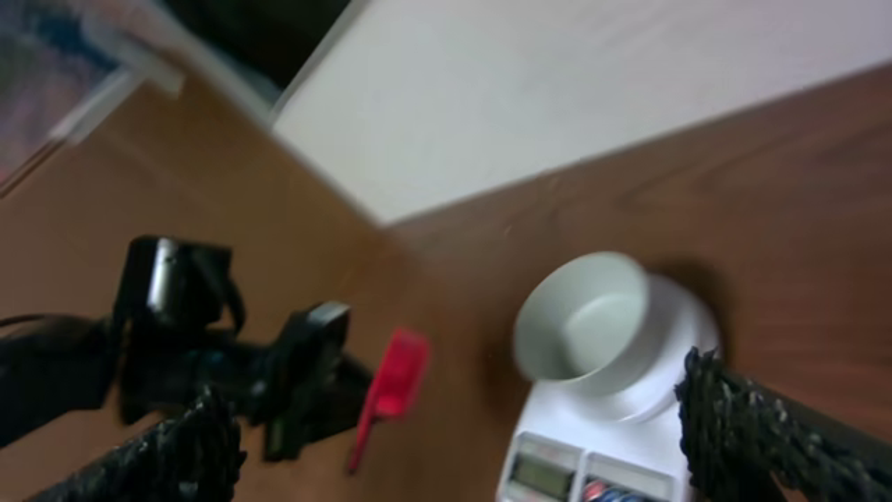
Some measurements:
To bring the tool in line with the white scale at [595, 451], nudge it right.
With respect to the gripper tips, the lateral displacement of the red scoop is 0.040 meters left.
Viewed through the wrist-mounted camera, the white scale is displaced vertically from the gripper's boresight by 0.211 meters down.
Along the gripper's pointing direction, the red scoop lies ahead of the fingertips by 0.179 meters.
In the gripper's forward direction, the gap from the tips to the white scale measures 0.176 meters.
